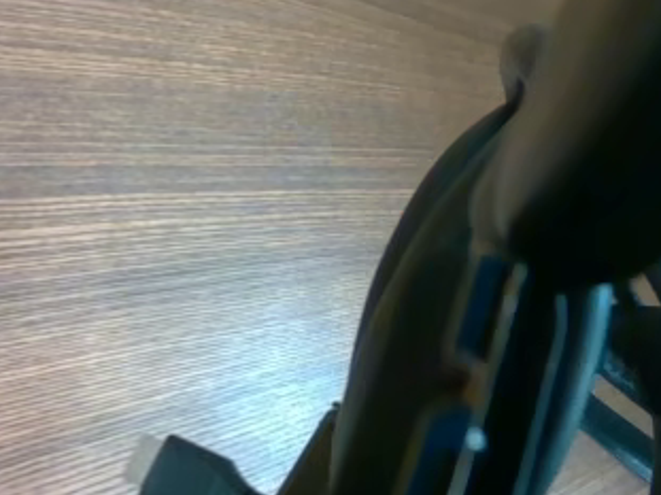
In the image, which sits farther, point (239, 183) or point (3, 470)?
point (239, 183)

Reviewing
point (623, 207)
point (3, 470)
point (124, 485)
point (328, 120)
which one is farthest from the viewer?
point (328, 120)

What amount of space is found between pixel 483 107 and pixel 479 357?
45.8 cm

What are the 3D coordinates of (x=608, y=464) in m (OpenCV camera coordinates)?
(0.214, 0.166, 0.520)

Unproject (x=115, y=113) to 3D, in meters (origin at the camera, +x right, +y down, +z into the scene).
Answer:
(-0.096, -0.061, 0.319)

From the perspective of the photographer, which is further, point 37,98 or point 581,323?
point 37,98

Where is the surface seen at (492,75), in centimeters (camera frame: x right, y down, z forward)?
(12.5, -13.3, 51.6)

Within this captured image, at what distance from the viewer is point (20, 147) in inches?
11.44

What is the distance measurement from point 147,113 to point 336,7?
0.507 feet

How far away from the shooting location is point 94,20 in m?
0.320

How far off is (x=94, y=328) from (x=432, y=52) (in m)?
0.298

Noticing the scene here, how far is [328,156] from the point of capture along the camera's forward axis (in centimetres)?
39.5

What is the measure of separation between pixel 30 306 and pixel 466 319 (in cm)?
24.9

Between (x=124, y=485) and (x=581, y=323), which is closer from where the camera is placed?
(x=581, y=323)

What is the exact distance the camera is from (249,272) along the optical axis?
0.349 m

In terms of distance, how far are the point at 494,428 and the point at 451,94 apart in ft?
1.428

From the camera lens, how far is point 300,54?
0.396 m

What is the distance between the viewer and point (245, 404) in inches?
13.16

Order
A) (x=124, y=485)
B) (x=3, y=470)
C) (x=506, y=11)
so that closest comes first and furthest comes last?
1. (x=3, y=470)
2. (x=124, y=485)
3. (x=506, y=11)

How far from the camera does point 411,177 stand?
17.21 inches

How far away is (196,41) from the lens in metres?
0.352

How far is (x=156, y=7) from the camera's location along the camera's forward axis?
0.342 m

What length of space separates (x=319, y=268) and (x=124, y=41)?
0.491ft
